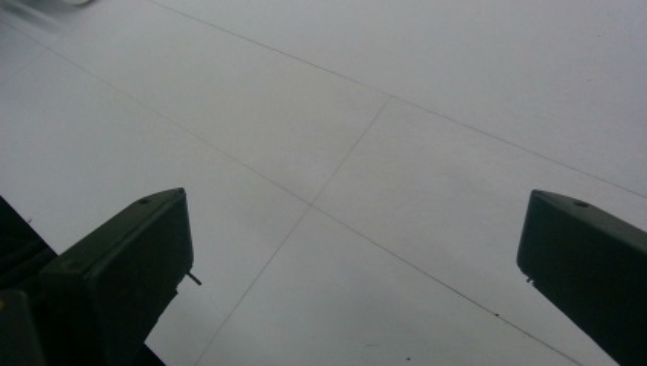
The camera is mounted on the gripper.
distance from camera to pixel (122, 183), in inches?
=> 8.8in
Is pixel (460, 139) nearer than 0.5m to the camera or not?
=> Yep
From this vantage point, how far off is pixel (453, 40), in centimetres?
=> 23.8cm
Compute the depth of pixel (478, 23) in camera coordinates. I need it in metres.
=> 0.242m
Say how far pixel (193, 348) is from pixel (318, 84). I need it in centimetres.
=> 18.1cm
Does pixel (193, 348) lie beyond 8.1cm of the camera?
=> Yep
